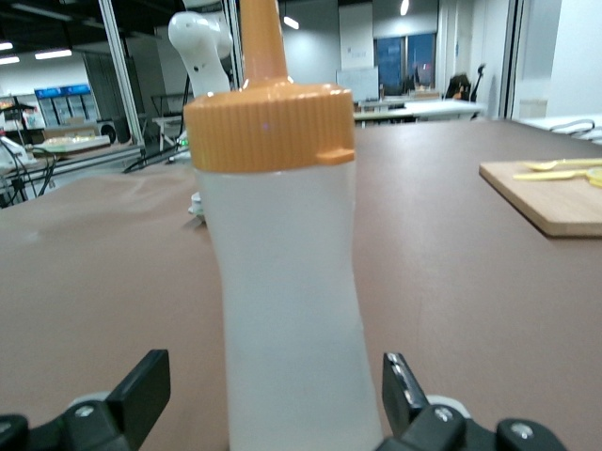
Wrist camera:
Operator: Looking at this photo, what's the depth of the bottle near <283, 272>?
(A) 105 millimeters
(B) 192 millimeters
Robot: A
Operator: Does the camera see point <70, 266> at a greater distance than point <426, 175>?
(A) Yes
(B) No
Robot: B
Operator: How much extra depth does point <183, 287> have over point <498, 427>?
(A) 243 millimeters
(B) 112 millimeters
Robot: A
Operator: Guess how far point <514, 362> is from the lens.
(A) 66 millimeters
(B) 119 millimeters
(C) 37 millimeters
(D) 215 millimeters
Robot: D
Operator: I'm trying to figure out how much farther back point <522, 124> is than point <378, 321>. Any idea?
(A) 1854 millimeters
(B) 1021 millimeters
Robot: B
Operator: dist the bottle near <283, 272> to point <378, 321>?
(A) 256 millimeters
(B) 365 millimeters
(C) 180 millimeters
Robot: C
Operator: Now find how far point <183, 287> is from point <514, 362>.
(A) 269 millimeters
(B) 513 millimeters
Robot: A
